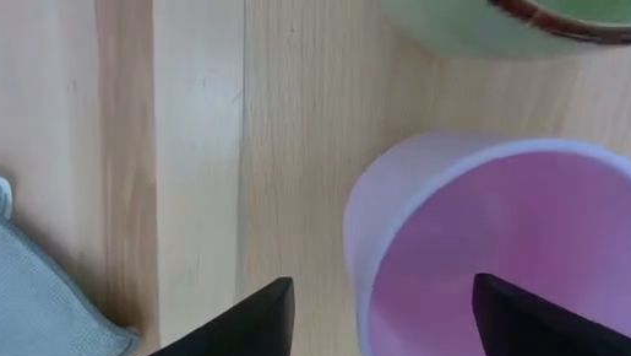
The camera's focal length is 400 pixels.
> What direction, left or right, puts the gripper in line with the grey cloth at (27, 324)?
Left.
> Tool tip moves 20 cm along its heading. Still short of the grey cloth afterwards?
No.
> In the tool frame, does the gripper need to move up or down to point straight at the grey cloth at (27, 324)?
Down.
